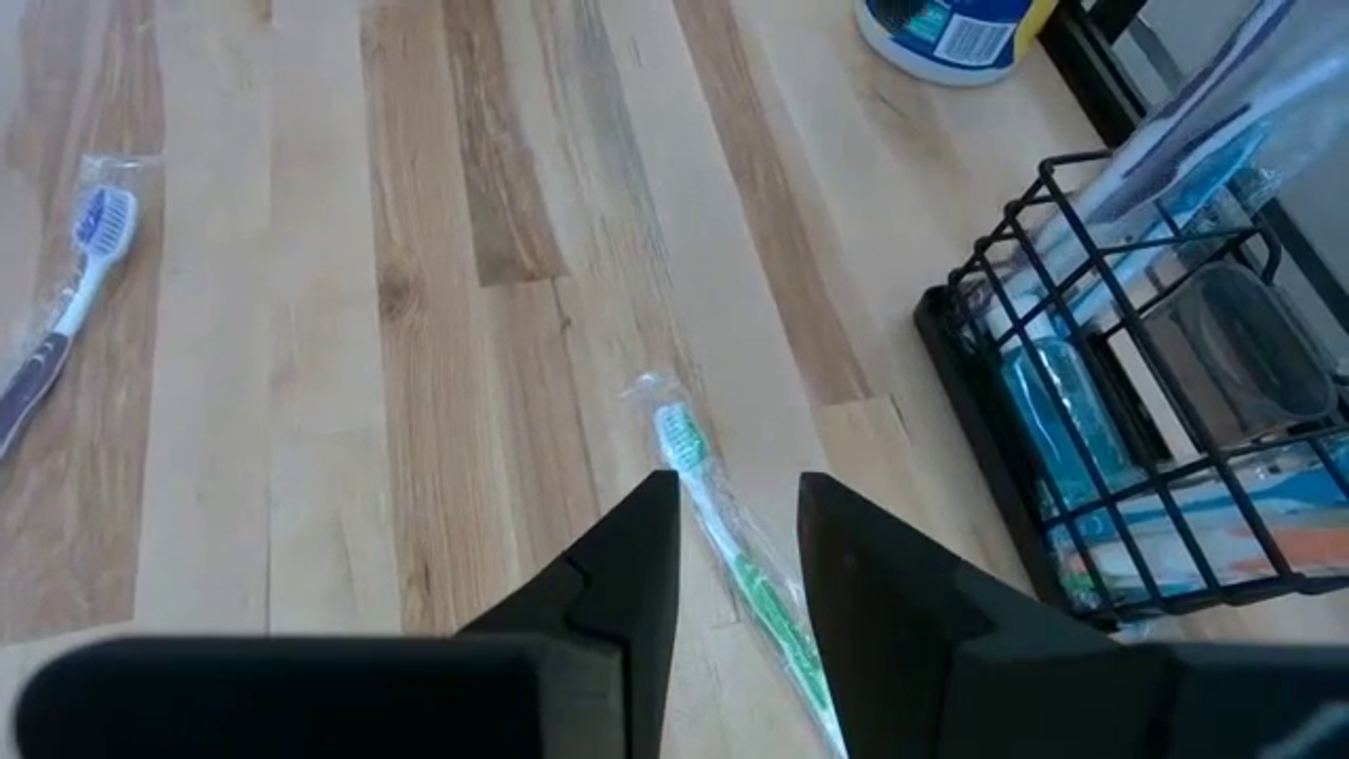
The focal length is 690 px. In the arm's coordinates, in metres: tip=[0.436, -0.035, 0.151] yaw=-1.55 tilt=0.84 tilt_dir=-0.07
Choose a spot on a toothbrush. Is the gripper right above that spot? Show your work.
Toothbrush: at (106, 228)
Spot straight below the gripper: (657, 632)
Error right in the image ≈ -0.231 m
Error up in the image ≈ 0.148 m
Image right, in the arm's axes = (cos(yaw), sin(yaw)) = (cos(-1.55), sin(-1.55)) = (0.021, -1.000)
Image up, in the arm's axes = (-sin(yaw), cos(yaw)) = (1.000, 0.021)
Move = error right × image right + error up × image up = -0.231 × (0.021, -1.000) + 0.148 × (1.000, 0.021) = (0.143, 0.234) m
Target = tip + move = (0.436, -0.035) + (0.143, 0.234) = (0.579, 0.199) m
Length of the move = √(0.143² + 0.234²) = 0.274 m
Lined up (within 0.02 m)? 0.274 ≥ 0.02, so no
